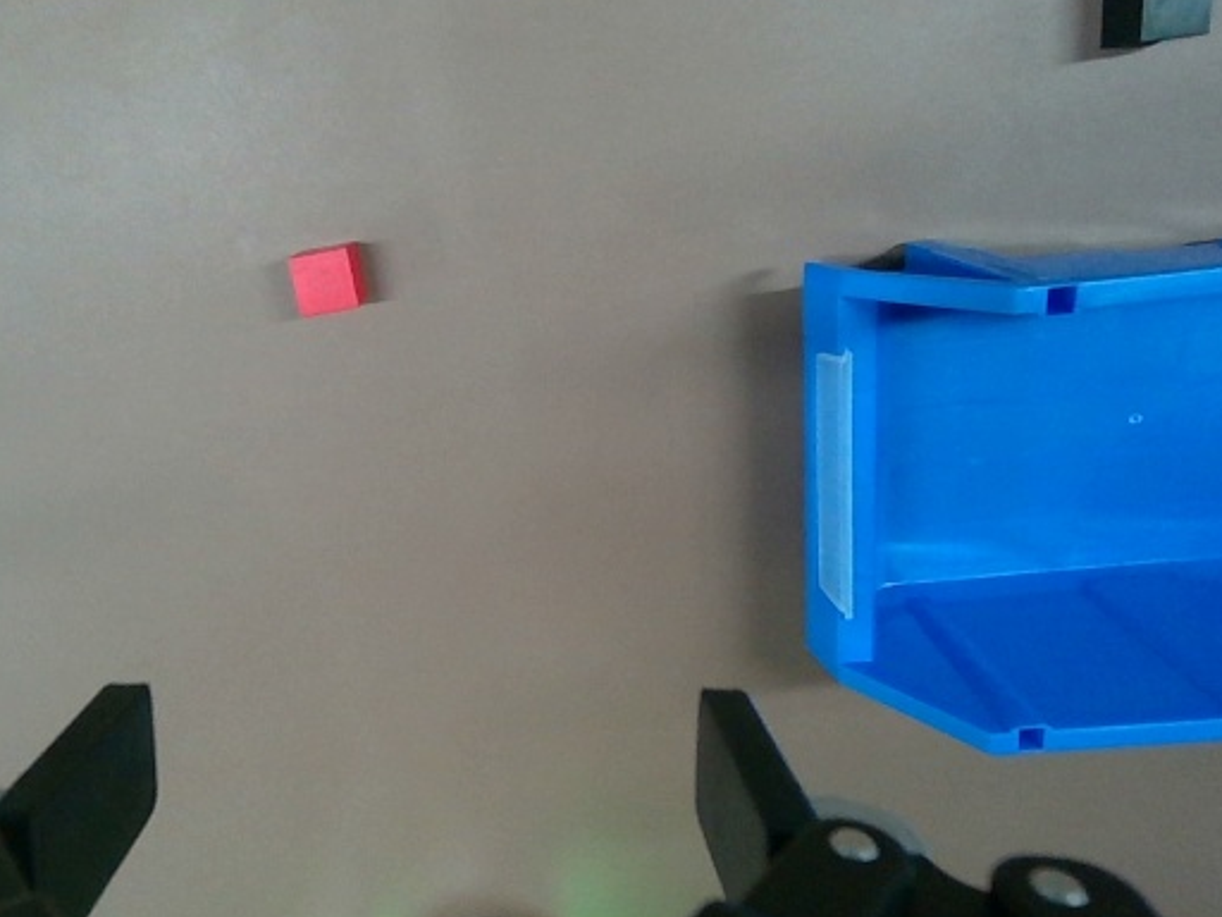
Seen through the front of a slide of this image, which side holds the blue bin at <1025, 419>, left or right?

right

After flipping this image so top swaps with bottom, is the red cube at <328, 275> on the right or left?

left

